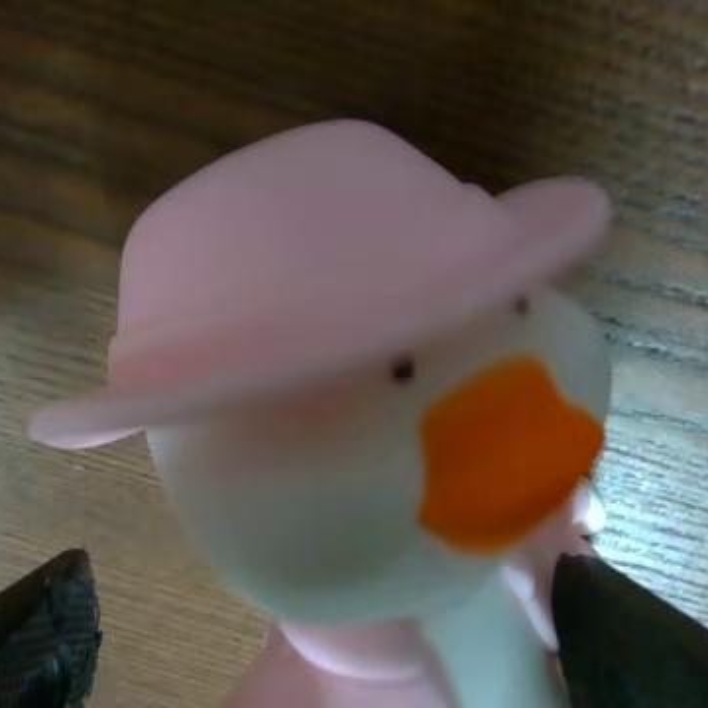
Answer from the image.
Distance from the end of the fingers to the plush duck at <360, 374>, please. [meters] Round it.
0.04

